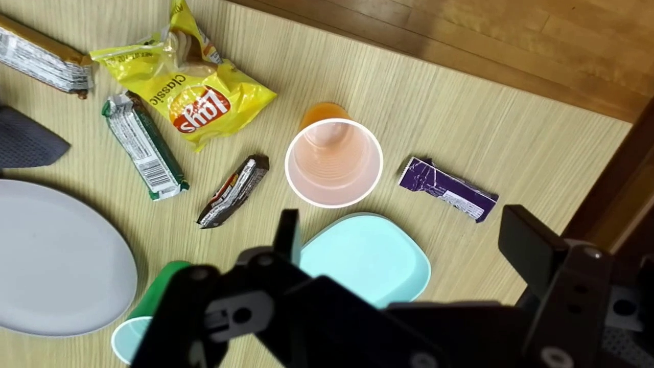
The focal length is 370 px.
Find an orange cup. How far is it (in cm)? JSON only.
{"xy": [334, 163], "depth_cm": 42.6}
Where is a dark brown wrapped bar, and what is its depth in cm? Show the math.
Pixel: (234, 191)
Edge pixels: (224, 184), (245, 201)
Apparent size = sqrt((245 - 224)**2 + (201 - 184)**2) = 27 px
Actual size ~ 3.2 cm
Depth = focal length * actual size / apparent size = 370 * 3.2 / 27 = 43.9 cm
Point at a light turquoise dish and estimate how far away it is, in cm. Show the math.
Pixel: (365, 255)
Edge pixels: (319, 232), (428, 284)
Apparent size = sqrt((428 - 319)**2 + (284 - 232)**2) = 121 px
Actual size ~ 17.7 cm
Depth = focal length * actual size / apparent size = 370 * 17.7 / 121 = 54.1 cm
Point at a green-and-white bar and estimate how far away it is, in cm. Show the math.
Pixel: (145, 145)
Edge pixels: (114, 95), (173, 195)
Apparent size = sqrt((173 - 114)**2 + (195 - 95)**2) = 116 px
Actual size ~ 12.8 cm
Depth = focal length * actual size / apparent size = 370 * 12.8 / 116 = 40.8 cm
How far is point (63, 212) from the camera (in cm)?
48.0
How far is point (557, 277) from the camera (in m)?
0.097
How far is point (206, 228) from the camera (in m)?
0.490
